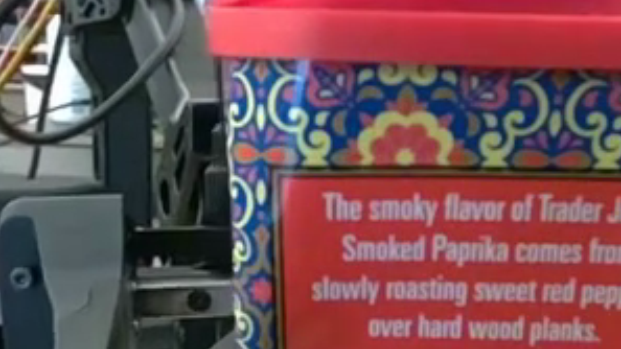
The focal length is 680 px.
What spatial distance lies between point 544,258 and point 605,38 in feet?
0.057

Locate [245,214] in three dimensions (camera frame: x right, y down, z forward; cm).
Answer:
(-0.5, 0.3, 5.5)

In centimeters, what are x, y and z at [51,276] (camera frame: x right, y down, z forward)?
(-5.9, 2.4, 16.0)

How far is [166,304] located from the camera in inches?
7.23

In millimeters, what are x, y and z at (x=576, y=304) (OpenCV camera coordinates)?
(21, 10, 52)

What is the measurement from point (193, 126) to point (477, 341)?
251 mm

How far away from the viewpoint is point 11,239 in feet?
0.536

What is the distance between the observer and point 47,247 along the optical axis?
0.162 m

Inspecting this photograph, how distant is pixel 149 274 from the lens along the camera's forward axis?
189 mm

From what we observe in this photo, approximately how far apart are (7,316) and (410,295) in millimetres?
137

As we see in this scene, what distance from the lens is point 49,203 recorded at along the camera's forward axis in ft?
0.548

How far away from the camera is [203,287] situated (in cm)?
18.6

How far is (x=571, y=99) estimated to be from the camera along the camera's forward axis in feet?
0.164

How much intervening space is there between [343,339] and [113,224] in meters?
0.127

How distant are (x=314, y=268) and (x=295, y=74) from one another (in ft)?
0.051

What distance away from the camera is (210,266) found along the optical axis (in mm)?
196

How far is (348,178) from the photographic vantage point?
53 millimetres
